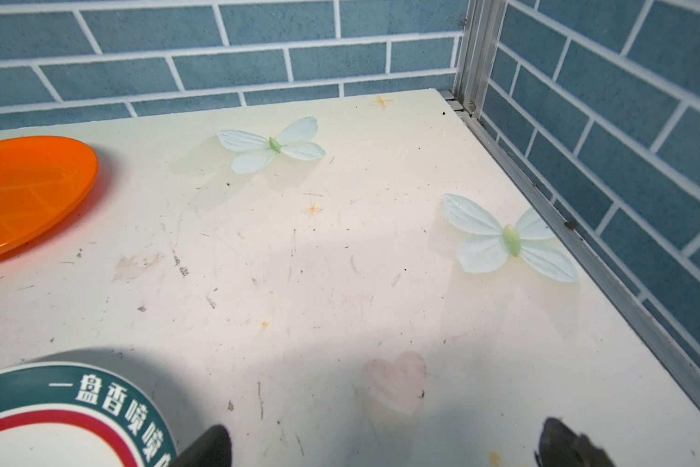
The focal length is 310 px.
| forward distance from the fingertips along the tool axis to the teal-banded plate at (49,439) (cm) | 3.8 |
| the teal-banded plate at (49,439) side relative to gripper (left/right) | left |
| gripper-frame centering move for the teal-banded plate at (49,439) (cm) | 15.8 to the left, 5.3 down |
